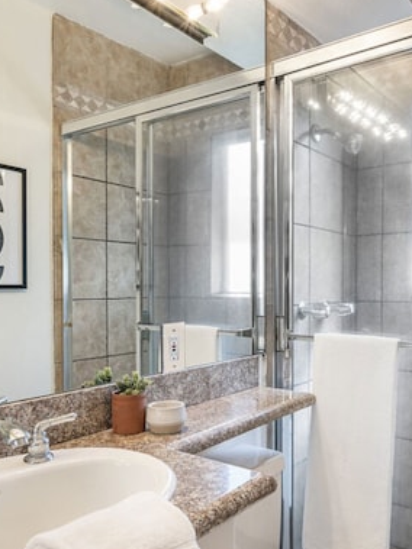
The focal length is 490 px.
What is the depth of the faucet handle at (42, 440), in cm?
98.2
